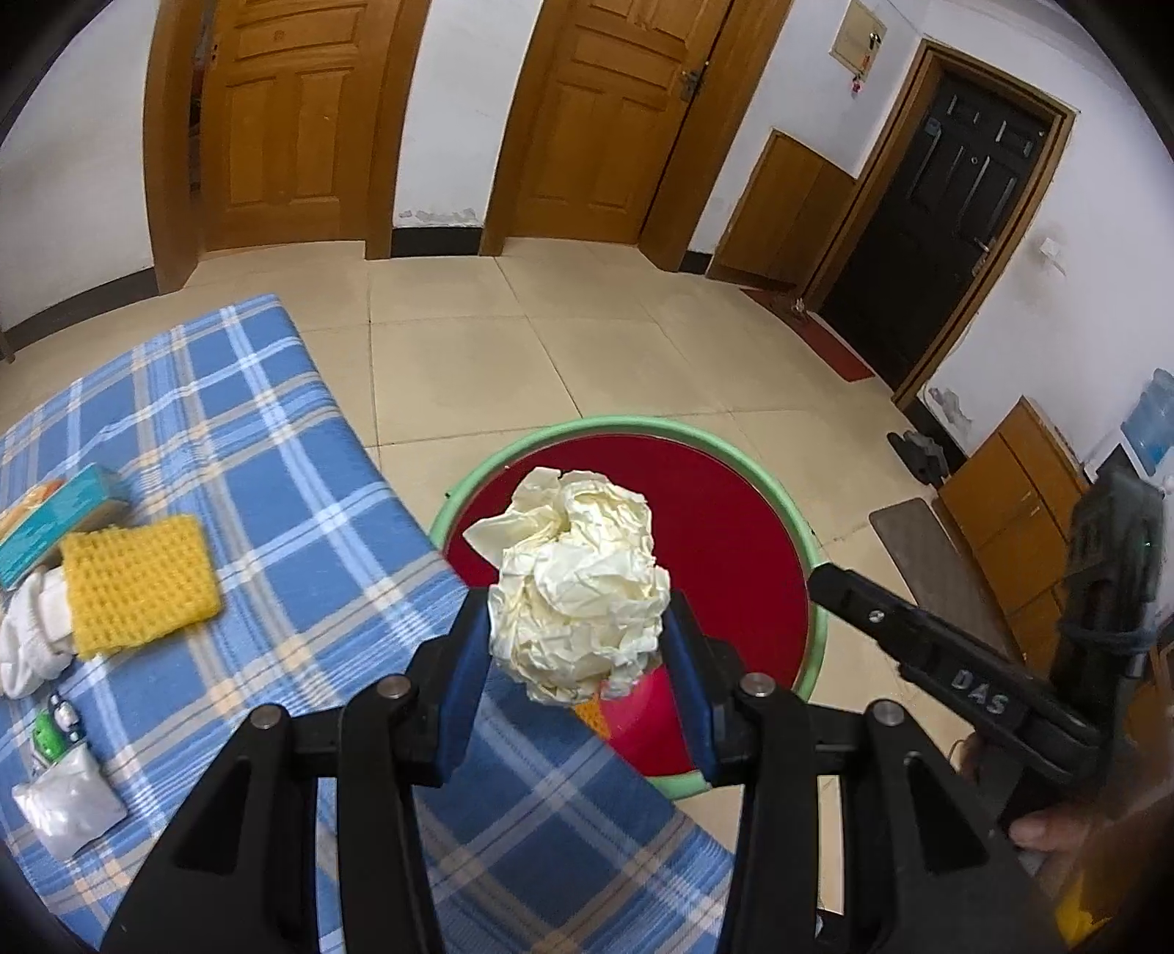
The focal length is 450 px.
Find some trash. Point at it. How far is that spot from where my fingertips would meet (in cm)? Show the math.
Where the fingertips would meet: at (581, 603), depth: about 13.1 cm
Trash: at (580, 594), depth: about 9.9 cm
Ahead = object depth - fingertip depth = 9.9 - 13.1 = -3.2 cm
Right of the fingertips: about 0.0 cm
Down from the fingertips: about -1.0 cm
Total distance = sqrt(ahead^2 + right^2 + down^2) = sqrt((-3.2)^2 + 0.0^2 + (-1.0)^2) = 3.4 cm
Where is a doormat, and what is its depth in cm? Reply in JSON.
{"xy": [829, 349], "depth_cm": 202.7}
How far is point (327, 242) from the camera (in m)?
1.435
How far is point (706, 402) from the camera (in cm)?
133.8
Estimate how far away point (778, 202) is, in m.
1.802
